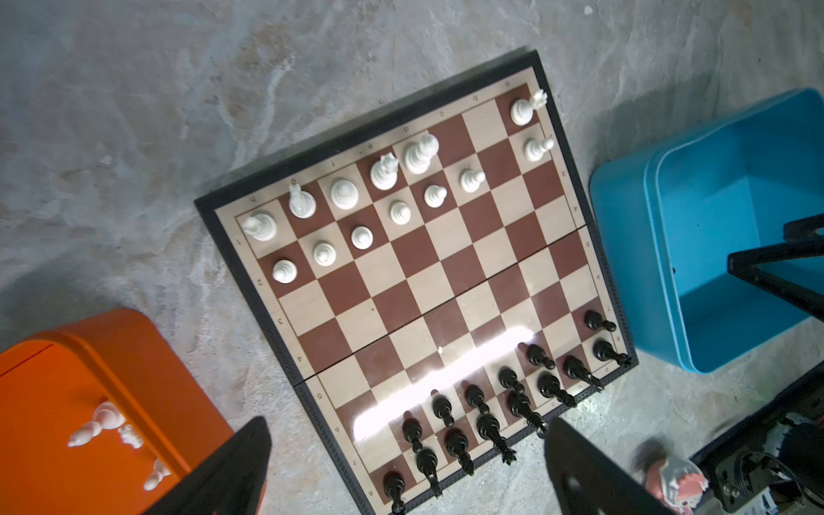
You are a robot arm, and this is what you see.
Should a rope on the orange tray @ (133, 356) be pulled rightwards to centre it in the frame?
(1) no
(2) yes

2

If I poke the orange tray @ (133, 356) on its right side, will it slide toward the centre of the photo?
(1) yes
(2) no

2

